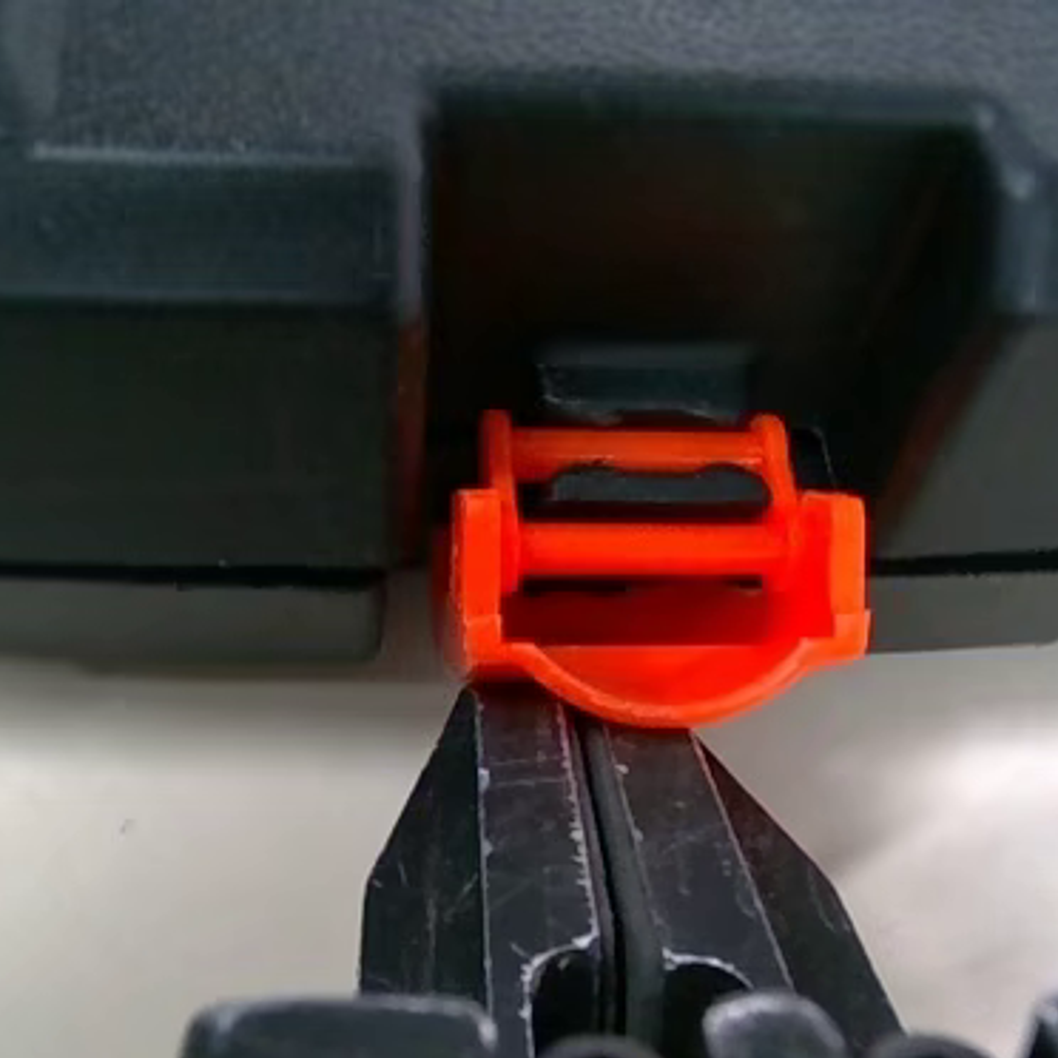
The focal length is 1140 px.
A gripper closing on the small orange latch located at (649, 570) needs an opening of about 2.8 cm.
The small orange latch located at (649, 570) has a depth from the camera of 7.7 cm.
